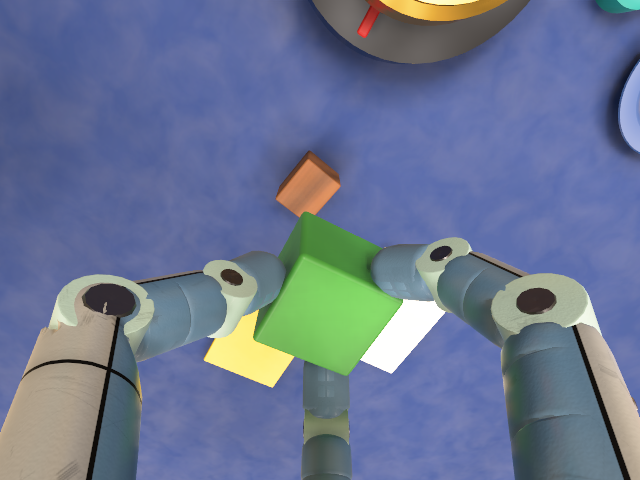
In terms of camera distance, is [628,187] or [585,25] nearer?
[585,25]

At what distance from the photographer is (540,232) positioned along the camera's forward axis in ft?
1.299

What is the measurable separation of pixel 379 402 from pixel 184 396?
0.894 feet

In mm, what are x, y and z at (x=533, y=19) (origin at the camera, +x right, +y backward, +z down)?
(183, -310, -189)

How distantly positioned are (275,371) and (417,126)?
1.126 ft

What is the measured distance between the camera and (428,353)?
47.0 cm

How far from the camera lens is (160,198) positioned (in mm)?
380

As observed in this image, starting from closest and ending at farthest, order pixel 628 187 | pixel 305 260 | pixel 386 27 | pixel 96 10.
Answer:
pixel 305 260, pixel 386 27, pixel 96 10, pixel 628 187

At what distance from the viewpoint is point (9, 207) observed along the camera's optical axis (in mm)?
384

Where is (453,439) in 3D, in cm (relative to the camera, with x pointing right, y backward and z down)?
(20.0, -54.2, 29.9)

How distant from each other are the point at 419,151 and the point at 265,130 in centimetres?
15.2

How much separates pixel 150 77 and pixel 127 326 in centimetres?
32.9

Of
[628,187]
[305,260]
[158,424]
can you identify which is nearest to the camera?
[305,260]

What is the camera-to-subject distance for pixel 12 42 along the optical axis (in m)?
0.318

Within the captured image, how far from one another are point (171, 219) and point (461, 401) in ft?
1.482

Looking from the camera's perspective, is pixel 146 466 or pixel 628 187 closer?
pixel 628 187

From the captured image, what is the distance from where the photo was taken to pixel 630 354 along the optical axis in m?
0.470

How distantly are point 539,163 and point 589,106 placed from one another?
0.207ft

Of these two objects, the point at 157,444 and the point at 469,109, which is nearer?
the point at 469,109

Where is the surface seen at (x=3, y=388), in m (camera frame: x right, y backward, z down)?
(-0.436, -0.498, 0.204)

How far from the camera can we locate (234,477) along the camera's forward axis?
1.910 ft

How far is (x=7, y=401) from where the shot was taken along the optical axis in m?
0.509

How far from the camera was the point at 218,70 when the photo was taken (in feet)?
1.074
